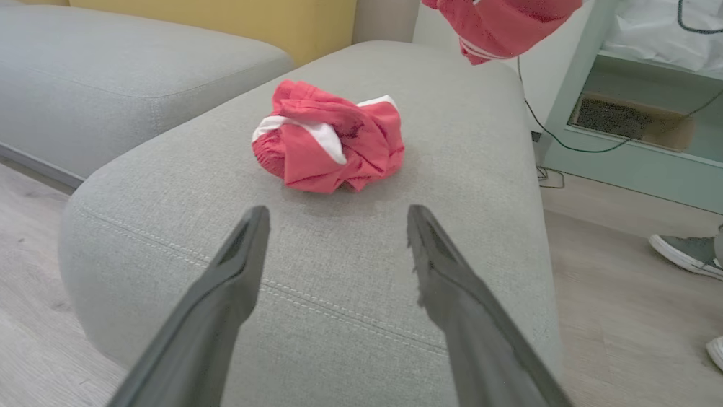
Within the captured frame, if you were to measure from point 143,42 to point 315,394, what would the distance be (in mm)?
914

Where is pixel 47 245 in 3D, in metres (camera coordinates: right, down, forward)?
(-0.691, 0.095, 0.735)

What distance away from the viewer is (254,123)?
0.512 meters

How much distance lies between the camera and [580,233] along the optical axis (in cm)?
101.7

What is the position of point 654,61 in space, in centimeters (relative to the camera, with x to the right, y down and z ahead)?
(88.2, -42.4, 102.8)

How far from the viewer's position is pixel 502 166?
0.498 meters

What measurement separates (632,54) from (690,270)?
636 millimetres

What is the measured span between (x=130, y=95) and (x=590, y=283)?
42.50 inches

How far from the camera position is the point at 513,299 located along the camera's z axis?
0.331 m

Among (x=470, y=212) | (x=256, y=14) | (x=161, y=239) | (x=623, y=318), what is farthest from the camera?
(x=256, y=14)

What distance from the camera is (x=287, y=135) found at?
31.6 centimetres

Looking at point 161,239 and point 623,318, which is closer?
point 161,239

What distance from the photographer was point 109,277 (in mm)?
360

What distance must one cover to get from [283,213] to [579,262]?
85.0cm

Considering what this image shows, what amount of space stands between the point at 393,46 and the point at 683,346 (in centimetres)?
104.9

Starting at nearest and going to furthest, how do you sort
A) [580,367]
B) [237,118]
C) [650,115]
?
[237,118] → [580,367] → [650,115]

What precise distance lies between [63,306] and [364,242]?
63.8cm

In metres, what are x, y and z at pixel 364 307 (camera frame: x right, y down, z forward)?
(0.002, 0.089, 0.316)

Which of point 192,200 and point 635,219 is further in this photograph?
point 635,219

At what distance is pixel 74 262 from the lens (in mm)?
380

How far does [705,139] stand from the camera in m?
1.149

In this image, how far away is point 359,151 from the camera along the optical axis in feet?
1.186
